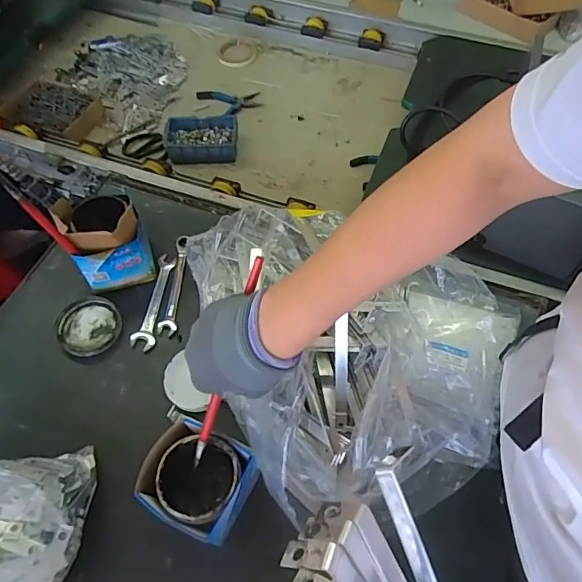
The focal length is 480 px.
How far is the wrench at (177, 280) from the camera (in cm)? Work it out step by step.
Edges: (187, 237), (165, 333)
Actual span across the view ~ 15.3 cm
Apparent span = sqrt((187 - 165)**2 + (333 - 237)**2) = 98 px
Depth = focal length * actual span / apparent span = 480 * 15.3 / 98 = 74.9 cm
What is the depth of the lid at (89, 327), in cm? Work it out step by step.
Edges: (56, 327), (122, 327)
Actual span across the view ~ 9.6 cm
Apparent span = 122 - 56 = 66 px
Depth = focal length * actual span / apparent span = 480 * 9.6 / 66 = 69.8 cm
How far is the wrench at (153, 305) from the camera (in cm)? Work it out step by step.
Edges: (175, 260), (142, 349)
Actual span across the view ~ 14.5 cm
Apparent span = sqrt((175 - 142)**2 + (349 - 260)**2) = 95 px
Depth = focal length * actual span / apparent span = 480 * 14.5 / 95 = 73.3 cm
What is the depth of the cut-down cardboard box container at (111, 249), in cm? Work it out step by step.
Edges: (91, 198), (129, 287)
Actual span across the view ~ 14.4 cm
Apparent span = sqrt((129 - 91)**2 + (287 - 198)**2) = 97 px
Depth = focal length * actual span / apparent span = 480 * 14.4 / 97 = 71.3 cm
